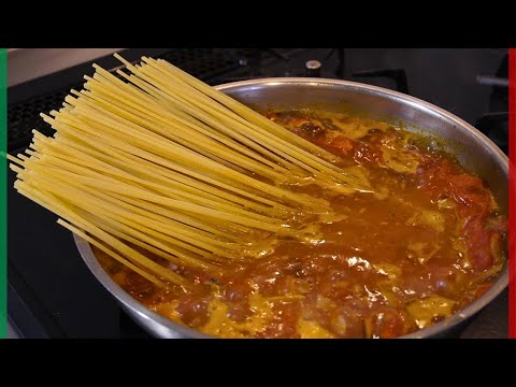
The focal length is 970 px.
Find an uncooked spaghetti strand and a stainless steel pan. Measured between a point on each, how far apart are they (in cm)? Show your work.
Uncooked spaghetti strand: pixel (195, 160), depth ≈ 61.5 cm
Stainless steel pan: pixel (375, 106), depth ≈ 70.4 cm
Gap in the image plane ≈ 13.2 cm
Depth gap = 70.4 - 61.5 = 8.9 cm
Straight-line distance = √(gap in the image plane² + depth gap²) = √(13.2² + 8.9²) = 15.9 cm
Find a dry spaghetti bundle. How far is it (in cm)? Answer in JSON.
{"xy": [173, 171], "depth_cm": 61.1}
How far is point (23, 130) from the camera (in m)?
0.788
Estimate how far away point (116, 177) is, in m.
0.593
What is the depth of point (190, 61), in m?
0.874
